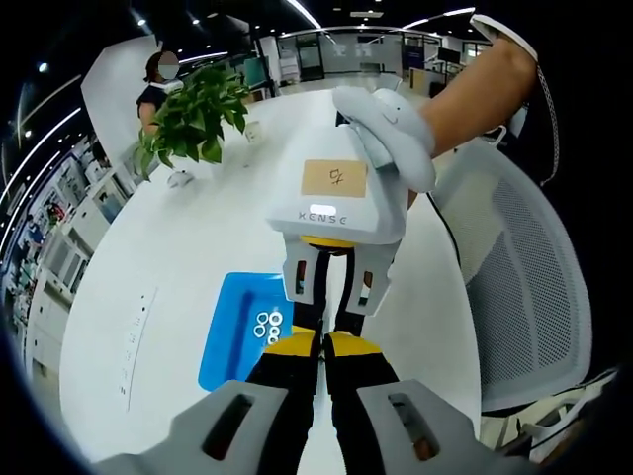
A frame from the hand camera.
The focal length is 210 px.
1. In the actual world, the spot at (319, 224) is how far from the spot at (363, 182)?
Close to 2 centimetres.
2. Measure how far the spot at (223, 78) and the spot at (146, 209) are from each other.
Roughly 52 centimetres in a straight line.
3. Depth to the spot at (180, 253), please.
Roughly 39 centimetres.
4. Tell me if the spot at (351, 181) is nearer to the camera than 10 centimetres. (Y/N)
Y
5. What's the range from the camera to the spot at (212, 196)?
Roughly 51 centimetres.
6. What is the distance between the camera and the spot at (223, 78)?
It's roughly 41 centimetres from the lens.
7. depth from camera for the spot at (146, 209)
Maybe 56 centimetres.
8. Checking: how far is the spot at (319, 224) from my camera right now?
I'd estimate 8 centimetres.
